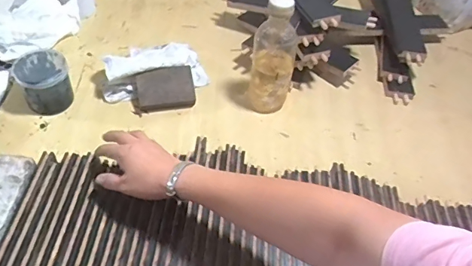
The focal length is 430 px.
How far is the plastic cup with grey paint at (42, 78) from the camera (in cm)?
73.9
